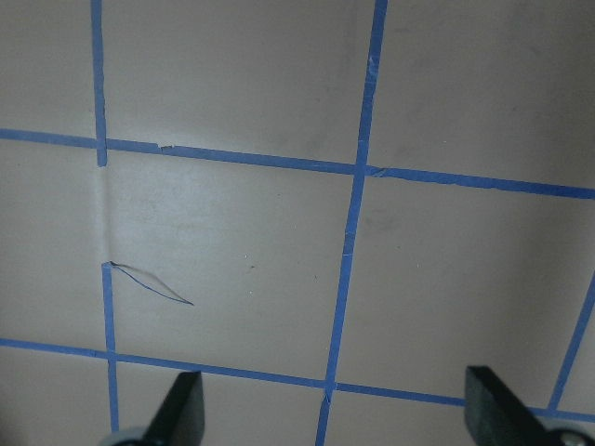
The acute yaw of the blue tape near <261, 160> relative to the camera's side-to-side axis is 5 degrees.
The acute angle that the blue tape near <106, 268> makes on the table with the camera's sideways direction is 85 degrees.
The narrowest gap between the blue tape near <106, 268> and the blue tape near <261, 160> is 12.0cm.
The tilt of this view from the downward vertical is 19 degrees.
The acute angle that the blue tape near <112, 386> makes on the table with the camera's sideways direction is 83 degrees.
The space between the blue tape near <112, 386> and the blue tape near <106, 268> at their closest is 0.9cm.
